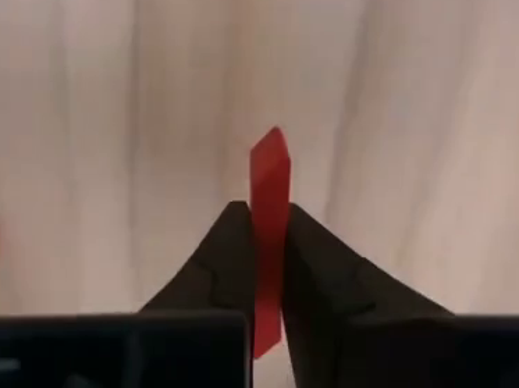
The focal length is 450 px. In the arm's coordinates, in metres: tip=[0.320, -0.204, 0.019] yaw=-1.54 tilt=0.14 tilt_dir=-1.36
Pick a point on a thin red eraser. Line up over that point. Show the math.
Thin red eraser: at (266, 235)
Going straight down, the gripper lands at: (256, 183)
Gap right in the picture ~ -0.005 m, after correcting for the viewing angle (in raw pixels, the point is right of the landing spot)
Gap up in the picture ~ 0.005 m, after correcting for the viewing angle (in raw pixels, the point is below the landing spot)
Picture right, in the arm's axes = (cos(yaw), sin(yaw)) = (cos(-1.54), sin(-1.54)) = (0.031, -1.000)
Picture up, in the arm's axes = (-sin(yaw), cos(yaw)) = (1.000, 0.031)
Move = gap right * picture right + gap up * picture up = -0.005 * (0.031, -1.000) + 0.005 * (1.000, 0.031) = (0.005, 0.005) m
Target = tip + move = (0.320, -0.204) + (0.005, 0.005) = (0.325, -0.199) m
Length of the move = sqrt(0.005**2 + 0.005**2) = 0.007 m
Lined up before moving (within 0.02 m)? 0.007 < 0.02, so yes
